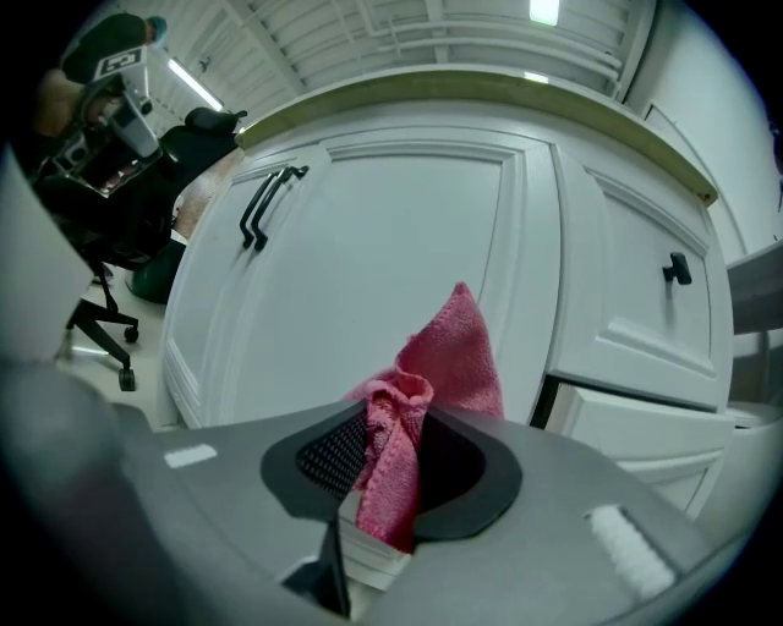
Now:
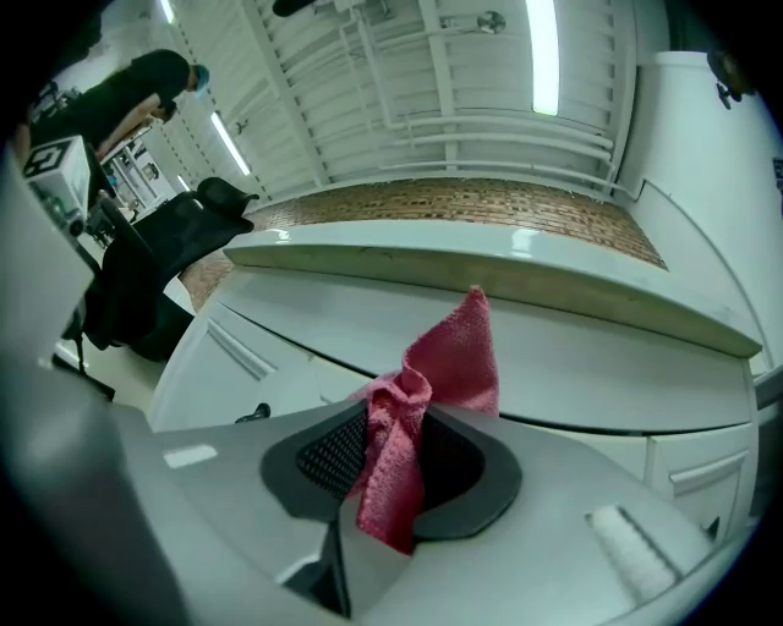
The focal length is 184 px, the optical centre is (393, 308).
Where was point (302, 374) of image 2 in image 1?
[315, 149]
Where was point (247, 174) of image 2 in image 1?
[219, 110]
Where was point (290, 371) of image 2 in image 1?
[306, 152]
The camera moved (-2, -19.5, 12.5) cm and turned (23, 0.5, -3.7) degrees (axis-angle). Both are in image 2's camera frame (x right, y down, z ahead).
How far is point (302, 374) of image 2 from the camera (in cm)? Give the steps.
Same point in image 1: (315, 149)
Lens distortion: too large to triangulate
Estimated depth ≈ 14.9 cm
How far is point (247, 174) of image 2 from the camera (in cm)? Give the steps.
Same point in image 1: (219, 110)
Lens distortion: too large to triangulate
Estimated depth ≈ 232.7 cm
